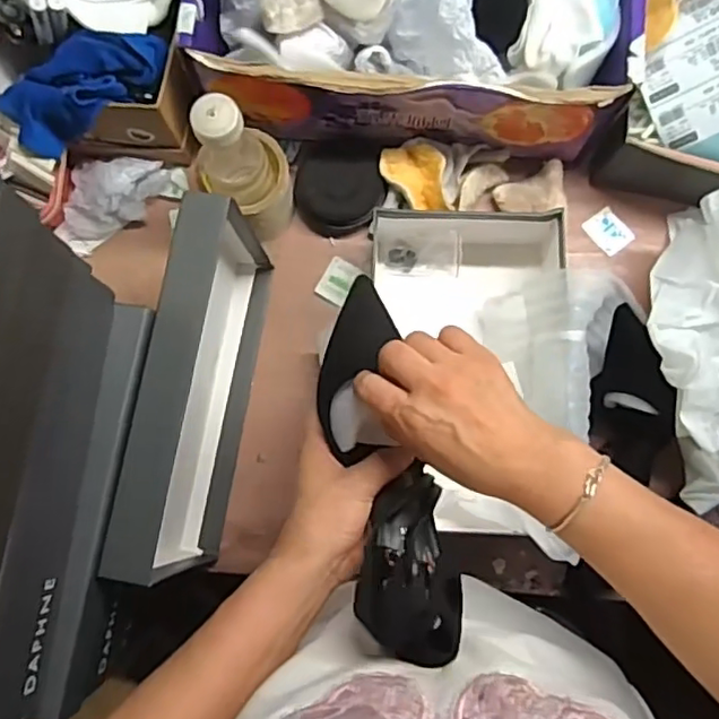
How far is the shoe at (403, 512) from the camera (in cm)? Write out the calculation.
Opposite edges: (358, 275), (430, 668)
Actual span across the line of sight ≈ 26.9 cm
Apparent span = sqrt((430 - 358)^2 + (668 - 275)^2) = 400 px
Focal length ≈ 670 px
Distance = focal length * actual span / apparent span = 670 * 26.9 / 400 = 45.1 cm
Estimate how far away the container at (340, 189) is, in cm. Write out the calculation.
Opposite edges: (336, 140), (336, 238)
Actual span across the line of sight ≈ 10.1 cm
Apparent span = 238 - 140 = 98 px
Distance = focal length * actual span / apparent span = 670 * 10.1 / 98 = 69.1 cm
